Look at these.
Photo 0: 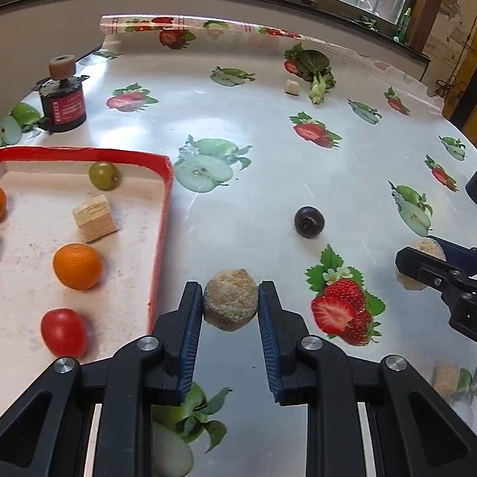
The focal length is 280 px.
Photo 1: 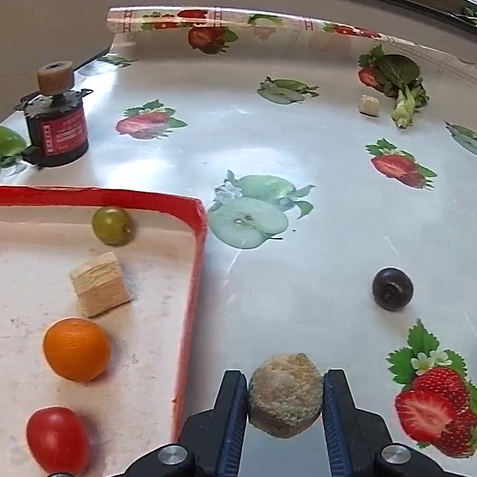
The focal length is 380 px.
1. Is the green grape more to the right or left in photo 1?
left
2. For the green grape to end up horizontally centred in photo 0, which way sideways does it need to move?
right
